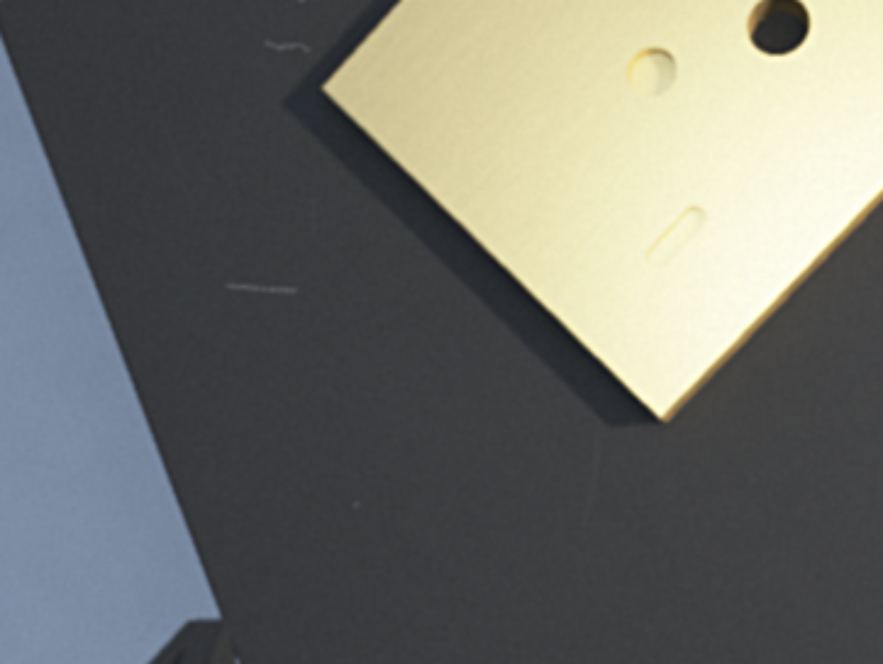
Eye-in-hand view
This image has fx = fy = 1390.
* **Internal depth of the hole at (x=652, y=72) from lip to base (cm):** 0.6
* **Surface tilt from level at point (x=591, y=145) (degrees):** 0
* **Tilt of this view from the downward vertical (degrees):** 18
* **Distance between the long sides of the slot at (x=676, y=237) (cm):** 0.8
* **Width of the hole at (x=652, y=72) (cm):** 1.6
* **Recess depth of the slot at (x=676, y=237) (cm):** 0.3
